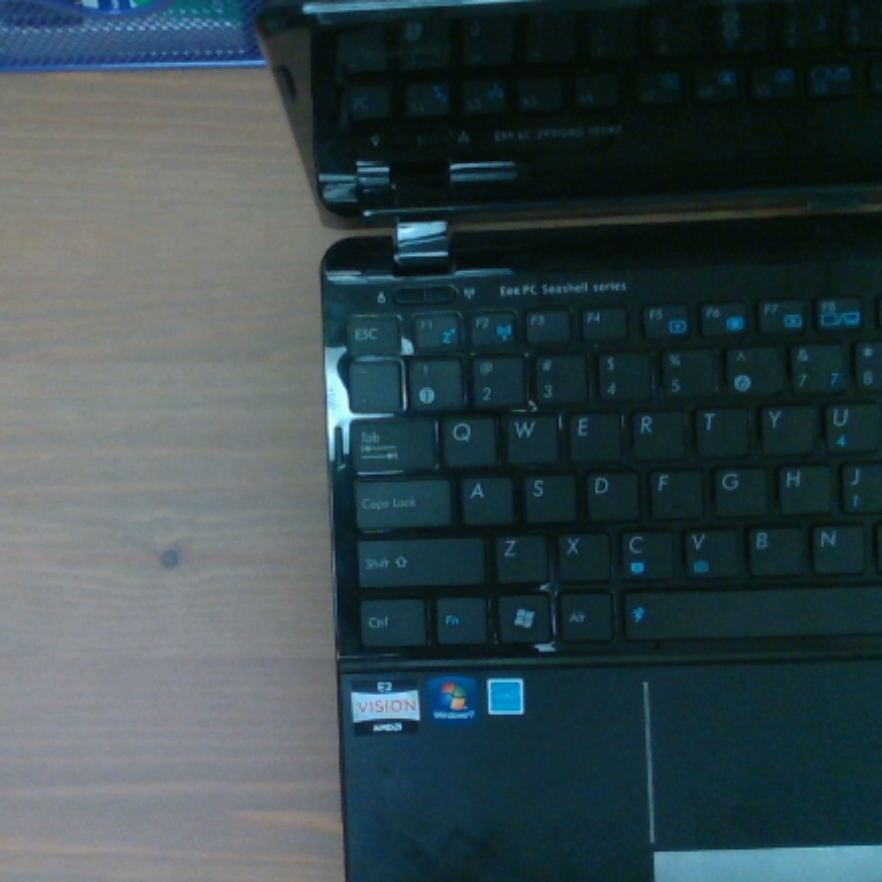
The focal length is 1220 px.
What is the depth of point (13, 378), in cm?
37.4
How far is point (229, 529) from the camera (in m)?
0.369
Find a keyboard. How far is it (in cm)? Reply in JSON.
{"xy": [658, 457], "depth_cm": 32.9}
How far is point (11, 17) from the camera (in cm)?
34.6
